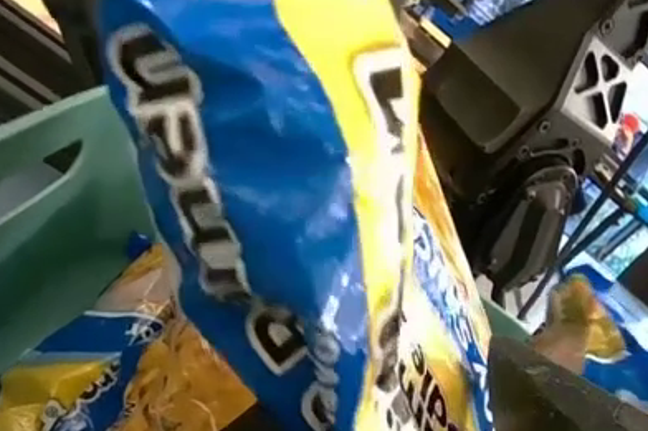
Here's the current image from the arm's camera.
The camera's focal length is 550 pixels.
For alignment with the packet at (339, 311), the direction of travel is left.
